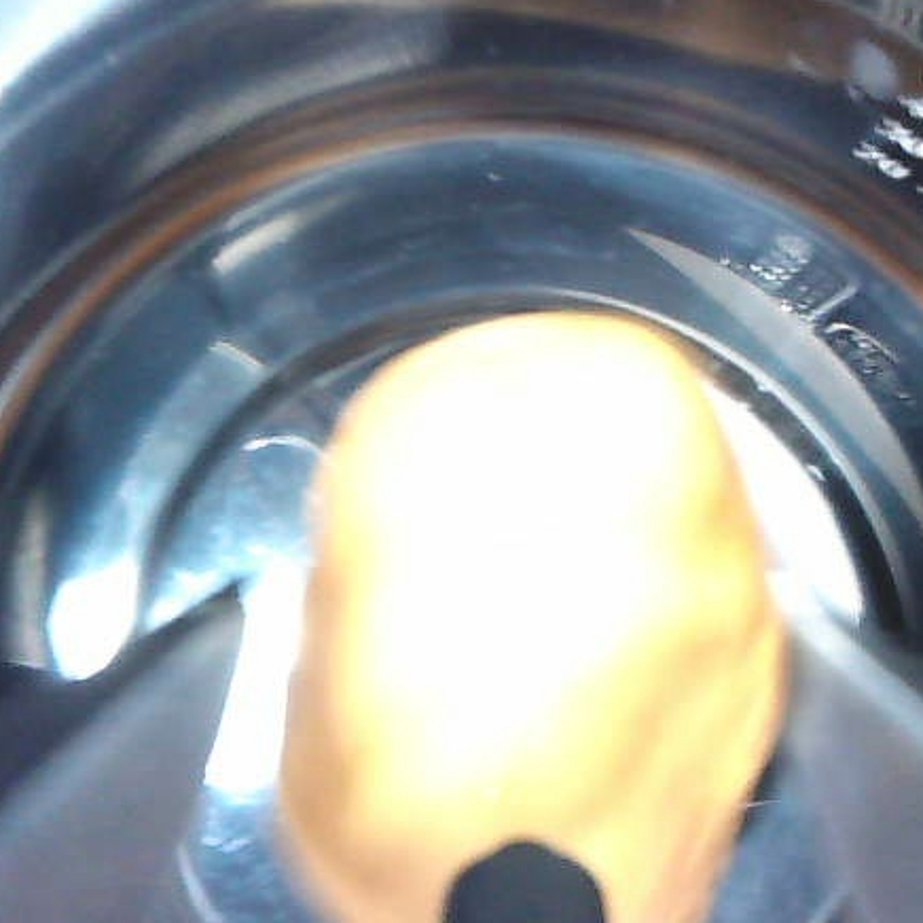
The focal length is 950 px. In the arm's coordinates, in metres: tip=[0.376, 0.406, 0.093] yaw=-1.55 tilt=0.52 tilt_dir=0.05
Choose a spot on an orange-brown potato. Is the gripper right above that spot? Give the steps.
Orange-brown potato: pixel (536, 606)
Going straight down, the gripper lands at: (509, 596)
Gap right in the image ≈ 0.003 m
Gap up in the image ≈ 0.001 m
Image right, in the arm's axes = (cos(yaw), sin(yaw)) = (cos(-1.55), sin(-1.55)) = (0.021, -1.000)
Image up, in the arm's axes = (-sin(yaw), cos(yaw)) = (1.000, 0.021)
Move = gap right * image right + gap up * image up = 0.003 * (0.021, -1.000) + 0.001 * (1.000, 0.021) = (0.001, -0.003) m
Target = tip + move = (0.376, 0.406) + (0.001, -0.003) = (0.377, 0.403) m
Length of the move = sqrt(0.001^2 + (-0.003)^2) = 0.003 m
Lined up (within 0.02 m)? 0.003 < 0.02, so yes
